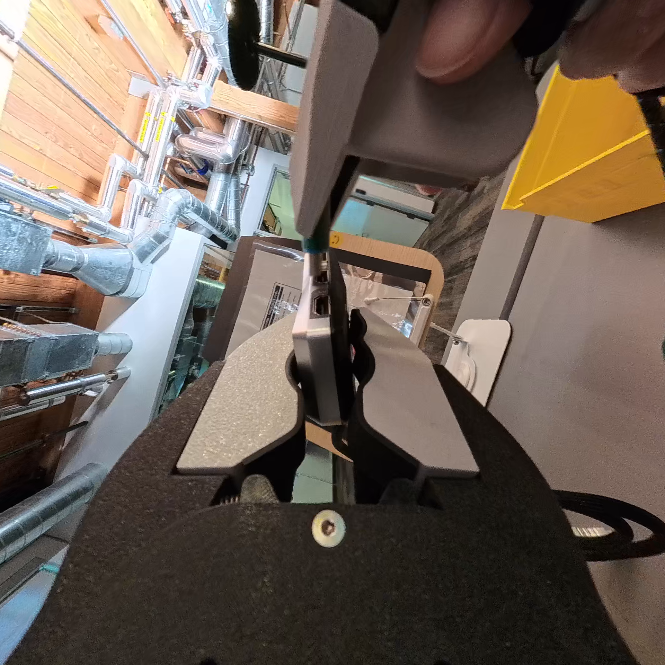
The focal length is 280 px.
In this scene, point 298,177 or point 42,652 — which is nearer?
point 42,652

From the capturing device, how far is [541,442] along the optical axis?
1.000 feet

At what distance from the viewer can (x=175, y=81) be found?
7.969 ft

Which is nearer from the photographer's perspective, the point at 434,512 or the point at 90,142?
the point at 434,512

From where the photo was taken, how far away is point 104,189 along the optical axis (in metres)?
2.32

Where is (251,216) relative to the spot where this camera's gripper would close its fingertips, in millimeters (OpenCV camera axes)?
(-1154, -1642, 3843)

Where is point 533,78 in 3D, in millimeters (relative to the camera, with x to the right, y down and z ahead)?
(1531, -1938, 2128)

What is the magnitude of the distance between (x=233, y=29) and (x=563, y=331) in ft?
6.86

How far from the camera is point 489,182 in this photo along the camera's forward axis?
246.8 centimetres

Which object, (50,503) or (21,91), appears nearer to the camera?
(21,91)

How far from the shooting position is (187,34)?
7.740 feet

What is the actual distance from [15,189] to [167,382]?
7.958 feet

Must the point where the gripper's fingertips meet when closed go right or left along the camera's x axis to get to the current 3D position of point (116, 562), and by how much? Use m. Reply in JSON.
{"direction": "left", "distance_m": 0.035}

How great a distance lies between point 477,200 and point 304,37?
162.78 inches

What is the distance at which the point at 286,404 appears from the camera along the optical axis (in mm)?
78

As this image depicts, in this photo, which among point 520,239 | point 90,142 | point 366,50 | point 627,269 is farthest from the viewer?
point 90,142

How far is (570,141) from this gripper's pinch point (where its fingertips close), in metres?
0.40

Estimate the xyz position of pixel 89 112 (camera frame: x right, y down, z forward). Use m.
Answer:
(-2.054, -1.863, 2.362)

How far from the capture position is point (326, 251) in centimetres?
11.3

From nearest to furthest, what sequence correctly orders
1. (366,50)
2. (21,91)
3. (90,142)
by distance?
(366,50)
(21,91)
(90,142)

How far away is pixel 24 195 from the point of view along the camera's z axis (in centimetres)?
154.2

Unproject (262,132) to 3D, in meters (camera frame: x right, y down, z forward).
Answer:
(-0.991, -2.814, 3.925)

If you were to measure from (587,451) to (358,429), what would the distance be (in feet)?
0.99

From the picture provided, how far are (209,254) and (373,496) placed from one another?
3274 millimetres

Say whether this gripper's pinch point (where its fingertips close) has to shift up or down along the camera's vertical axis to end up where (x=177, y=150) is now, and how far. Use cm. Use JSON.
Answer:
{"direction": "up", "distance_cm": 200.8}

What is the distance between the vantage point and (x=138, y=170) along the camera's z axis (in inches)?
98.52

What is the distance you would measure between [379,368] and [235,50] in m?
2.17
